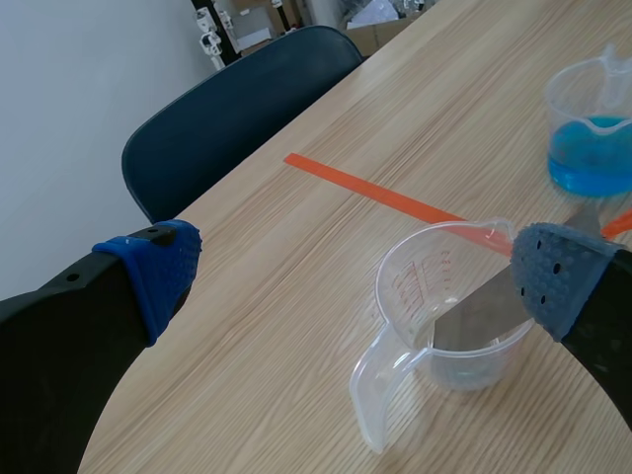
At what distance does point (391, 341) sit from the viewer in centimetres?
22.2

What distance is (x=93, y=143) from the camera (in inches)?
42.96

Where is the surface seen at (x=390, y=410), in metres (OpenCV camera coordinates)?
(0.051, 0.118, 0.274)

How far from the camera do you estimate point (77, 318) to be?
7.2cm

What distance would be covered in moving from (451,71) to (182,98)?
0.40m

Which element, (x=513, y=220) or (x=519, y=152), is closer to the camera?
(x=513, y=220)

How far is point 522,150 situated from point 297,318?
0.29 m

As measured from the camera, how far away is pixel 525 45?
0.53m

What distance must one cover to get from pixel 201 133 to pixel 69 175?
632 millimetres

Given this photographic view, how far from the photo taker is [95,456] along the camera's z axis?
12.70 inches

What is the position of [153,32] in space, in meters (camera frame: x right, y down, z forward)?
(-0.599, -0.767, 1.390)

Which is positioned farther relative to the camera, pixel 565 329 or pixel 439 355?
pixel 439 355

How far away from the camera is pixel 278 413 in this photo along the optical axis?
11.78 inches

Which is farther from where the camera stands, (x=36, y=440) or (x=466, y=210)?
(x=466, y=210)

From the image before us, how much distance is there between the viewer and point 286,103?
62.7 centimetres

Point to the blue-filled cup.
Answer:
(567, 104)

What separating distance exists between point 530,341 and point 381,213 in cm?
18.5

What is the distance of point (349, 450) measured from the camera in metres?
0.27
